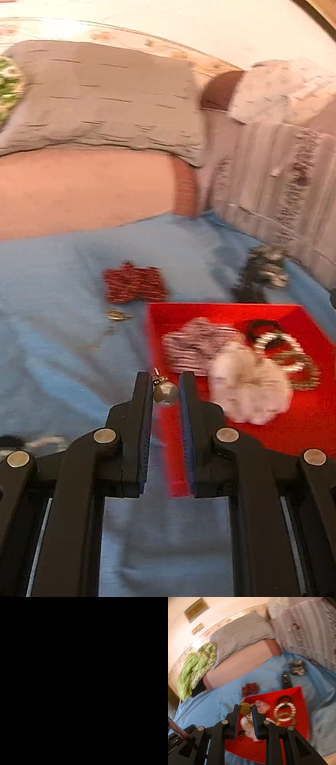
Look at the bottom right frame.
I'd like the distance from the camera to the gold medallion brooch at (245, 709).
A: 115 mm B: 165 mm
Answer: A
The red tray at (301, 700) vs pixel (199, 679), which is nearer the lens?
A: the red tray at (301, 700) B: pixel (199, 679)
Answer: A
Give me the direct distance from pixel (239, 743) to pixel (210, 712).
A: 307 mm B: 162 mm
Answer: A
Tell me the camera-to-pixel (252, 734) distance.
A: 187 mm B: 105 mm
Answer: A
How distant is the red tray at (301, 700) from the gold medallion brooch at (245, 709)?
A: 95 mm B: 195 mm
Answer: B
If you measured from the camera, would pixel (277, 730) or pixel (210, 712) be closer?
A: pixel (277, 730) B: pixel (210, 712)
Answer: A
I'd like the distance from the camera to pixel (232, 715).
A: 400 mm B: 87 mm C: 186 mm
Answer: B
